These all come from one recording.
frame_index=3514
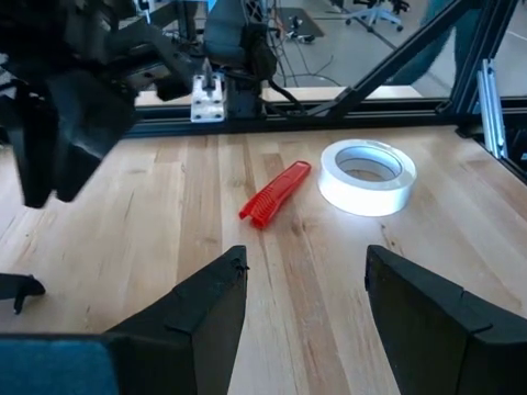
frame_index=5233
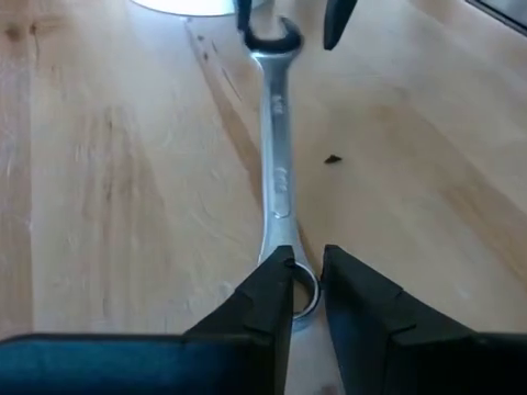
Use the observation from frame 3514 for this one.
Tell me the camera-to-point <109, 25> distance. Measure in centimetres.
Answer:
27.1 centimeters
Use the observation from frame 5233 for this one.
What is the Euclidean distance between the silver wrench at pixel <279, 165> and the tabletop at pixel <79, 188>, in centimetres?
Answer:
7.3 centimeters
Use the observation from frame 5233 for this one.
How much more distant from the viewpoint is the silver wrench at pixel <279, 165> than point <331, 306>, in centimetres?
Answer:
4.2 centimeters
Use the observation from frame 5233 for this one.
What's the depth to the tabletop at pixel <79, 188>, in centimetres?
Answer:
13.1 centimeters
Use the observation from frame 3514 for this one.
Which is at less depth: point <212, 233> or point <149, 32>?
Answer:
Point <149, 32>
